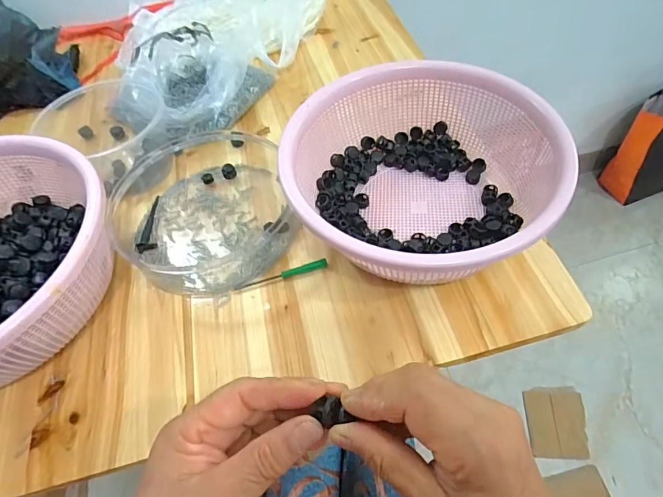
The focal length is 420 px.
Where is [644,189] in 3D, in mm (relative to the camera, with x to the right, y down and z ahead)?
(1021, -193, 1284)

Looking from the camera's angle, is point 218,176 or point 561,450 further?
point 561,450

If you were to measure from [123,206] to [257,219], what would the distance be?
0.571 feet

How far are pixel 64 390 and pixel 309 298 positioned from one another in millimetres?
241

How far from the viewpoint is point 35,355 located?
40.1 cm

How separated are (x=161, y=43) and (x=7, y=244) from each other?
0.34 metres

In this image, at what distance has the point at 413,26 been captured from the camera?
6.060ft

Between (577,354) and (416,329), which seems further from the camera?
(577,354)

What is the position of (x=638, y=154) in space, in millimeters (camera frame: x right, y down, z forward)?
(957, -294, 1225)

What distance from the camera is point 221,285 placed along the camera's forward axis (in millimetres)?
456

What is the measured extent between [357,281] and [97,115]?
1.619 feet

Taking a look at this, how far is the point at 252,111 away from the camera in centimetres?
63.3

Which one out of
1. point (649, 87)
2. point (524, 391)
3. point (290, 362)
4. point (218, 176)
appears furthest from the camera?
point (649, 87)

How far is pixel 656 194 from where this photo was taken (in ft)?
4.41

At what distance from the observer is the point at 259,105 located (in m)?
0.64

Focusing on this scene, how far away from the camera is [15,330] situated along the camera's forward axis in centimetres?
35.1

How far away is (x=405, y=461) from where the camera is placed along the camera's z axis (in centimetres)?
19.8

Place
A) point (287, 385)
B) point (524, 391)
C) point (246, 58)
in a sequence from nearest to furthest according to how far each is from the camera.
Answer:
point (287, 385) → point (246, 58) → point (524, 391)

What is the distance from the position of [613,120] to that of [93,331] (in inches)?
60.00

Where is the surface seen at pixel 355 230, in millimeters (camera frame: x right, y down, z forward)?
(27, -20, 454)

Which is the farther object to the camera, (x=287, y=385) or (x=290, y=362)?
(x=290, y=362)

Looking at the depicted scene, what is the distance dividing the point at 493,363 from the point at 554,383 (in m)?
0.17

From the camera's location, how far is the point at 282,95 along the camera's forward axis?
0.65 meters
